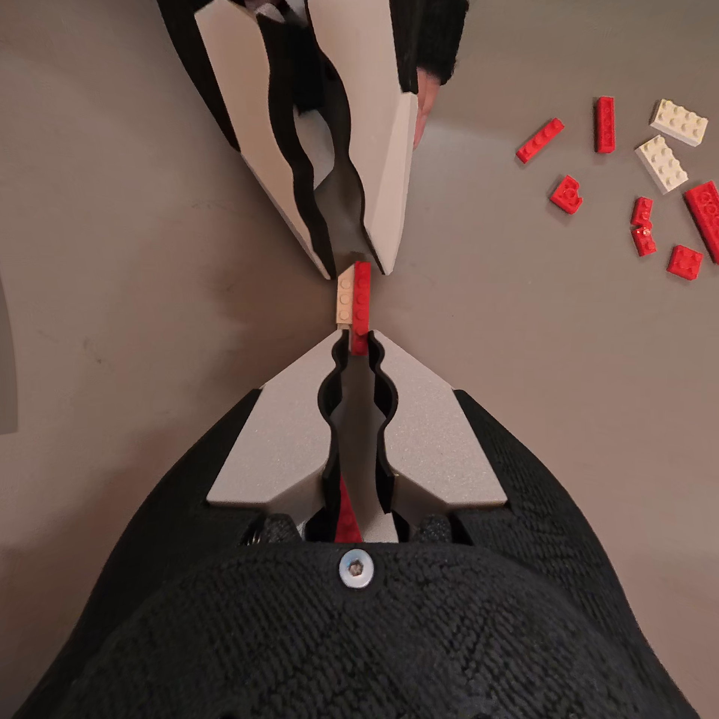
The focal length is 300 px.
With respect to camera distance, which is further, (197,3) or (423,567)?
(197,3)

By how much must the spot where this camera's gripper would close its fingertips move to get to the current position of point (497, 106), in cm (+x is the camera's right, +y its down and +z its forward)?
(8.1, -13.5, 2.4)

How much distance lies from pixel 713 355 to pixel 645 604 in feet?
0.483

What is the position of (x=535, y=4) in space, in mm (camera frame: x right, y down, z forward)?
(107, -215, 183)

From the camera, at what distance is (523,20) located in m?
0.182

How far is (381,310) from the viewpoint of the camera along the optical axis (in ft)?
0.540

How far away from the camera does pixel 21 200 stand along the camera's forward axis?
0.152 metres

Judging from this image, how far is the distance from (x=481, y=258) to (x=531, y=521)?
14.7cm

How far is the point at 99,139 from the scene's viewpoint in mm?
157

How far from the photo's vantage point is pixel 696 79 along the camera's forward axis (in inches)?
7.45

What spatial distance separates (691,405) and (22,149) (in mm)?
389

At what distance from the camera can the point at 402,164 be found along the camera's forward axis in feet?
0.365

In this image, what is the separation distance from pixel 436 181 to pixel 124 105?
0.564 ft

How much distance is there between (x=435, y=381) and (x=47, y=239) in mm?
201

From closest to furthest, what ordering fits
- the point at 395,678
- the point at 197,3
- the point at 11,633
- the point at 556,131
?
the point at 395,678, the point at 197,3, the point at 11,633, the point at 556,131

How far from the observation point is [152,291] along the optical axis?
0.155m

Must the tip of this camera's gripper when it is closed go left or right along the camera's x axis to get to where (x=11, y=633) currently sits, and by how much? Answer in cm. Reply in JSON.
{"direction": "left", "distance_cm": 16.0}

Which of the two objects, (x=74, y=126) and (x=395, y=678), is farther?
(x=74, y=126)

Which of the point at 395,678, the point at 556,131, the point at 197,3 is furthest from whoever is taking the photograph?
the point at 556,131

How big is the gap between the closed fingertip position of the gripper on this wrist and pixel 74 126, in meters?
0.182

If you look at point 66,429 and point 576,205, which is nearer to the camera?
point 66,429

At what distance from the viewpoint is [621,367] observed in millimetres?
174

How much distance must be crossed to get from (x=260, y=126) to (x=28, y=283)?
141 millimetres

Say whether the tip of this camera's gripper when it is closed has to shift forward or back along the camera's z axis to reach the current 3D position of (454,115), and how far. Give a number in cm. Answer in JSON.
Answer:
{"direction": "forward", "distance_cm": 2.1}

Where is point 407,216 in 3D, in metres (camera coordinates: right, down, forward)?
(0.027, -0.080, 0.169)

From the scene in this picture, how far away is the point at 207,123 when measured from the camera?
0.533 feet

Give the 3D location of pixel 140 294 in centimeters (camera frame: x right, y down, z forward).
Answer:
(-11.2, -3.3, 15.4)
